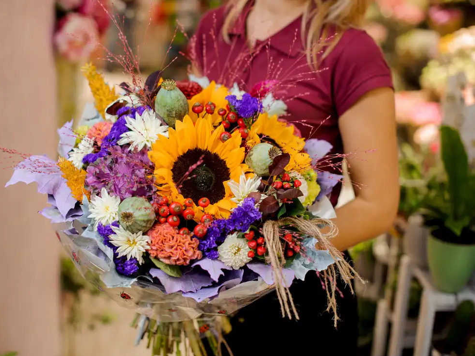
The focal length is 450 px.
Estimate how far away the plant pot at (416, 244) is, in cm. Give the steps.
Endpoints: (417, 214), (415, 265)
Real size ≈ 17.9 cm
Size in the image = √((417 − 415)² + (265 − 214)²) = 51 px
Distance from the camera = focal length × real size ÷ size in the image = 450 × 17.9 ÷ 51 = 157.9 cm
